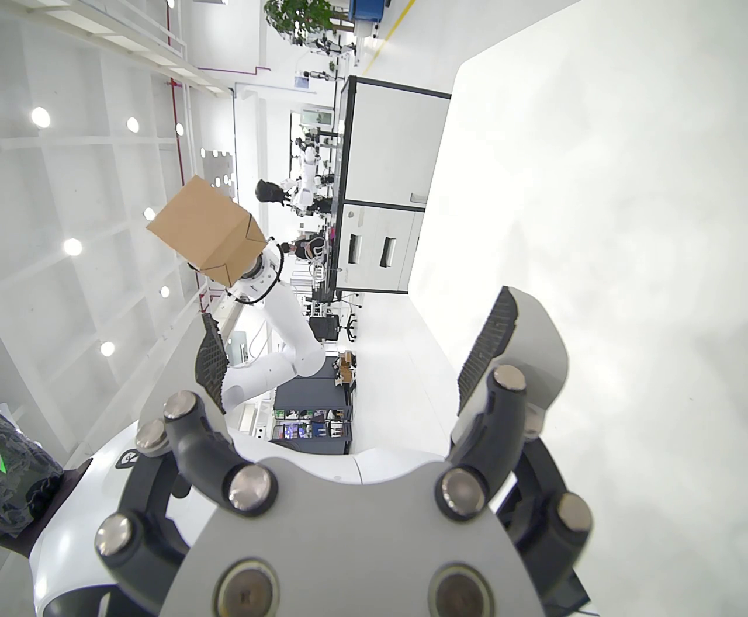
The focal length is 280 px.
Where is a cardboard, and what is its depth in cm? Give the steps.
Location: (201, 224)
Edge pixels: (187, 260), (234, 203)
Size in the image = sqrt((234 - 187)^2 + (260 - 203)^2) = 74 px
Real size ≈ 7.7 cm
Distance = focal length * real size / size in the image = 280 * 7.7 / 74 = 29.1 cm
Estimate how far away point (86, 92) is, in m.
3.990
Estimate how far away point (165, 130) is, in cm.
570.8
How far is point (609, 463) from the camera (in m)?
0.260
